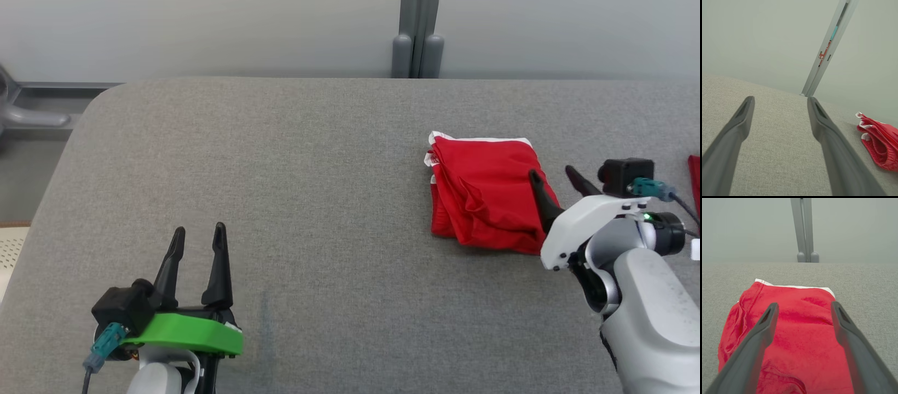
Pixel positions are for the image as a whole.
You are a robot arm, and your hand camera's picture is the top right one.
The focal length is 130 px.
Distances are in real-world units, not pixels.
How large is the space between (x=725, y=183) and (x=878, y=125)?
14.10 inches

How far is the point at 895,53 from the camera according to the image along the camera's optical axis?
2.522 feet

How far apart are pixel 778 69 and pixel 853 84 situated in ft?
1.461

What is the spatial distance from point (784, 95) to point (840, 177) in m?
0.389

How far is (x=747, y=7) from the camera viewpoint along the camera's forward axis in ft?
1.841

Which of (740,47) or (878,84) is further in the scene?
(878,84)

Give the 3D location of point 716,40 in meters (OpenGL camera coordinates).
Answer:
(-0.422, 0.298, -0.605)

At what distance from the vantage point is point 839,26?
666mm

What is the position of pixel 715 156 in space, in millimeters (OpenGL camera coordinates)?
(-38, -27, -55)

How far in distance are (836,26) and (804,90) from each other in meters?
0.372

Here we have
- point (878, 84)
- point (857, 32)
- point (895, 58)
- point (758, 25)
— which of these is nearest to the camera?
point (758, 25)

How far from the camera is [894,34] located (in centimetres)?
71.9

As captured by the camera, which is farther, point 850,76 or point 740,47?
point 850,76

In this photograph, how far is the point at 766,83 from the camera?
0.757 meters

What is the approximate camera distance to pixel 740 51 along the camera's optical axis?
65.0 centimetres

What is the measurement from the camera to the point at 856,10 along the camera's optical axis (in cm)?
64.1

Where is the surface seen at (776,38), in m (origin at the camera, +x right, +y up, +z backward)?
(-0.116, 0.300, -0.647)

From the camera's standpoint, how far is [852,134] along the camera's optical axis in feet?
1.220

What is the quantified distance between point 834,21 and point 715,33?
58.9cm

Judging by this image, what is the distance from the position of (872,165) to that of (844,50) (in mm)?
579

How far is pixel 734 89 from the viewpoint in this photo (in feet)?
1.176

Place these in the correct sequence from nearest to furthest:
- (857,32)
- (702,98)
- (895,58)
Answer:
(702,98) < (857,32) < (895,58)

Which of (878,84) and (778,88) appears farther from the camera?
(878,84)
